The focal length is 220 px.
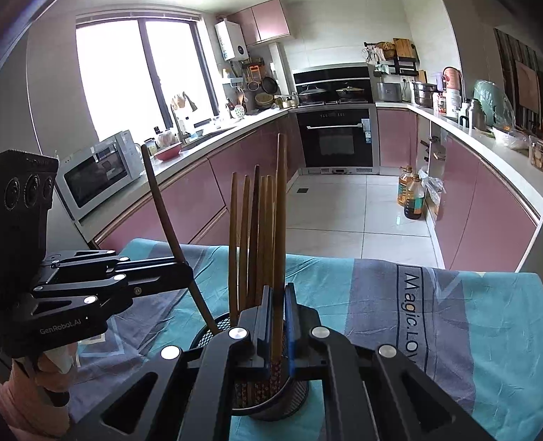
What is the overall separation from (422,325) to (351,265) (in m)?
0.131

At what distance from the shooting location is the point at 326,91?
2043mm

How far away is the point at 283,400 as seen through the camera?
0.123 meters

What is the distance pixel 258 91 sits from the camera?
2.430 meters

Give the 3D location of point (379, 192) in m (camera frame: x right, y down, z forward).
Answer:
(1.022, -0.285, 1.865)

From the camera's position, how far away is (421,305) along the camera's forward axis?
0.208 m

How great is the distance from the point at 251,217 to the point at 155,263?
0.235ft

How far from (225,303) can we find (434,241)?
1.434m

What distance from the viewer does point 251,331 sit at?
79 mm

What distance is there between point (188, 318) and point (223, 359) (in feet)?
0.875

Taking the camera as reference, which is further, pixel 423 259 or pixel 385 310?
pixel 423 259

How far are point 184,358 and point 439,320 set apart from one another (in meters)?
0.274

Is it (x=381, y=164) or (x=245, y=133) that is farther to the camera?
(x=381, y=164)

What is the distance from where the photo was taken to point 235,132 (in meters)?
1.317

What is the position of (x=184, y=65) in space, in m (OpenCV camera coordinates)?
(-0.872, -1.582, 1.646)

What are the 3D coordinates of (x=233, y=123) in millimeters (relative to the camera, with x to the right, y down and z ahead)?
(-364, -932, 1911)

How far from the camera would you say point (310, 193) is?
6.890 ft

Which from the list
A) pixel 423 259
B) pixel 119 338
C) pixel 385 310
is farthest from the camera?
pixel 423 259

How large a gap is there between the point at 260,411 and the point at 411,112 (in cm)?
227.7

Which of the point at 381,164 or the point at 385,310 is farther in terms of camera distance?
the point at 381,164

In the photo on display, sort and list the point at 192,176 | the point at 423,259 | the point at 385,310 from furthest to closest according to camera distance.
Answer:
the point at 423,259 → the point at 192,176 → the point at 385,310

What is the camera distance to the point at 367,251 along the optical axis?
129.8 centimetres

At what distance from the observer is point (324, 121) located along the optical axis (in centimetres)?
206.1
